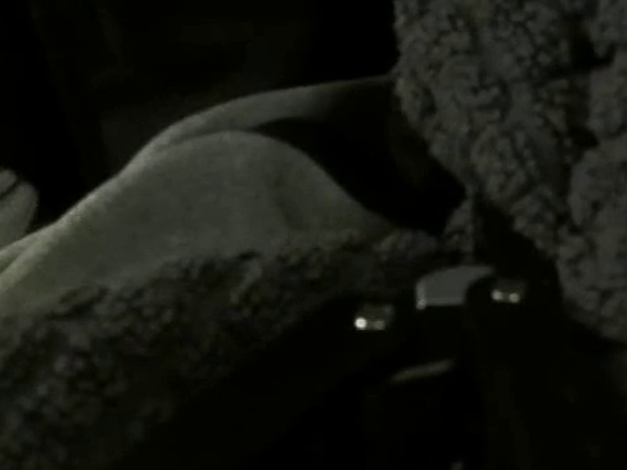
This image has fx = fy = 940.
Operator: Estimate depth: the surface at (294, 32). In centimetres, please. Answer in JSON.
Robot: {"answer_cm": 22.7}
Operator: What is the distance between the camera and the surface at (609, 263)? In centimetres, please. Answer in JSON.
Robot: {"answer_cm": 12.3}
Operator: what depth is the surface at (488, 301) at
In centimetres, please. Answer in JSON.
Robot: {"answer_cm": 12.1}
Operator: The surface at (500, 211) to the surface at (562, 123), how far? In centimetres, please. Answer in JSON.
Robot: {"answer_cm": 1.6}
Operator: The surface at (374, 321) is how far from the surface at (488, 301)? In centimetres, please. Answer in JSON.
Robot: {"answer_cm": 1.5}
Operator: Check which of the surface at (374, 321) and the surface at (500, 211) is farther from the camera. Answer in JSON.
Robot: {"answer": "surface at (500, 211)"}
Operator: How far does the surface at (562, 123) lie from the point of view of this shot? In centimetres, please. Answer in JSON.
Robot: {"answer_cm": 13.5}
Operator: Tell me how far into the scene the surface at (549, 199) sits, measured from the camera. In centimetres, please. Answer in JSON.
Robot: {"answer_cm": 13.5}
